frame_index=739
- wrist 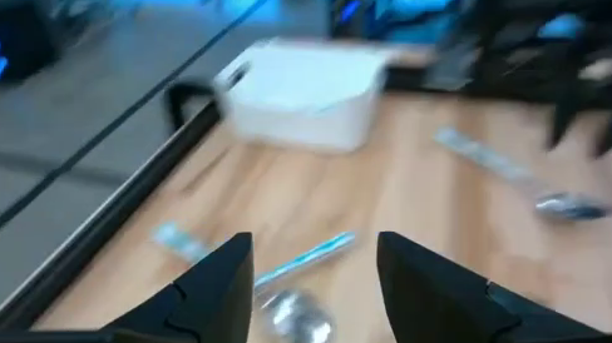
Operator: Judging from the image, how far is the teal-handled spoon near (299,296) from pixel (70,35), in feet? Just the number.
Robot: 13
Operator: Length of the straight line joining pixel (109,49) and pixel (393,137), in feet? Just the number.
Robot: 11
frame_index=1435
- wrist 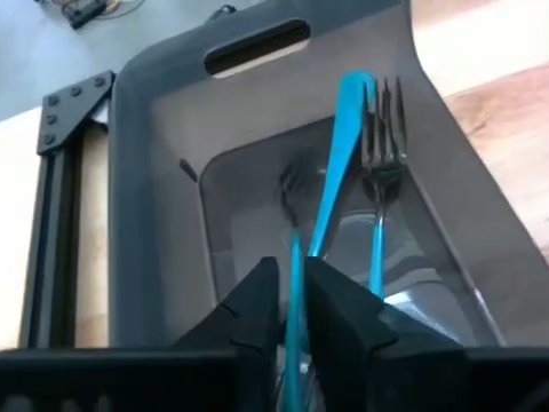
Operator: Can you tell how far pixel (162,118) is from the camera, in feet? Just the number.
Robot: 1
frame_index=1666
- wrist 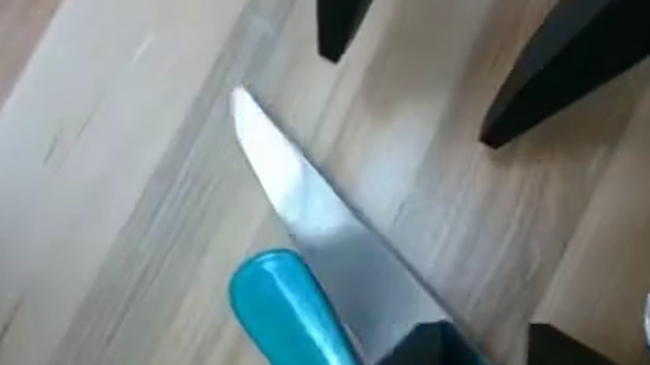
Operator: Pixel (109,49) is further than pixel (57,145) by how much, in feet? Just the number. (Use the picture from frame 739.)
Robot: 4
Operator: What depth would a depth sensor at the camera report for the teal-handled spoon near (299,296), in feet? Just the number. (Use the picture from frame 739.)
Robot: 1
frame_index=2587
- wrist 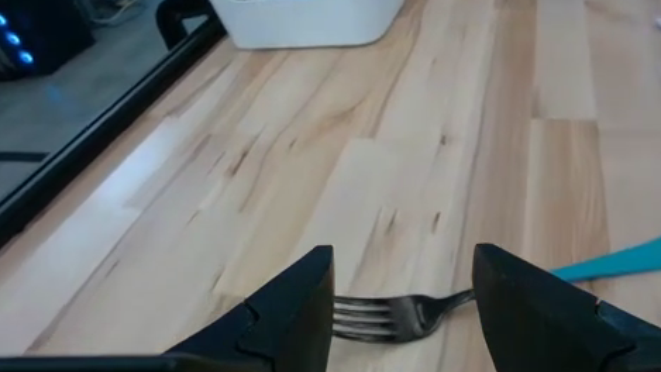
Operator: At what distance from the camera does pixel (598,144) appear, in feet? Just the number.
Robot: 1
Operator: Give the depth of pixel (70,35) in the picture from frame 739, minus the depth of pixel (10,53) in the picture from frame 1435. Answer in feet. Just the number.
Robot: 4
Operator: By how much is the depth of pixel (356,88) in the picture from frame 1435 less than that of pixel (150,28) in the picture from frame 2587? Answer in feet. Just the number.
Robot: 10
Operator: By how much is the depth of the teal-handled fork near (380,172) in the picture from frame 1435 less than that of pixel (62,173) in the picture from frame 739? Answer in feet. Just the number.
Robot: 6
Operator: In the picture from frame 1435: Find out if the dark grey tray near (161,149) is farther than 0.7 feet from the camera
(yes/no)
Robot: Yes.
